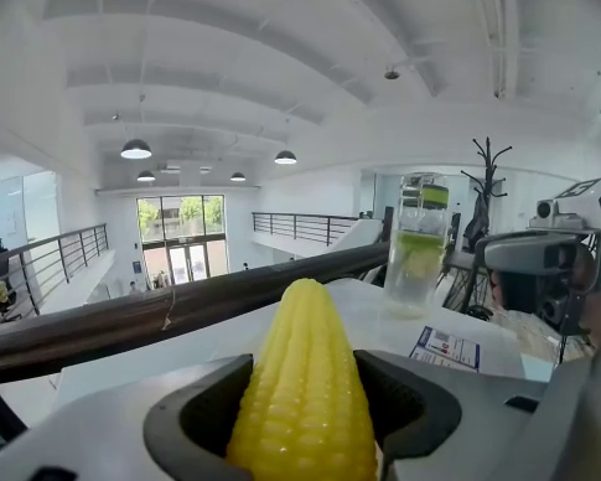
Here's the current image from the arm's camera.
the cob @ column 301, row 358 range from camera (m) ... 0.08
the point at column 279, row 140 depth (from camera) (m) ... 5.02
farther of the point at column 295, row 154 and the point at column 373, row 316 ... point at column 295, row 154
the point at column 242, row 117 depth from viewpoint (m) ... 4.07
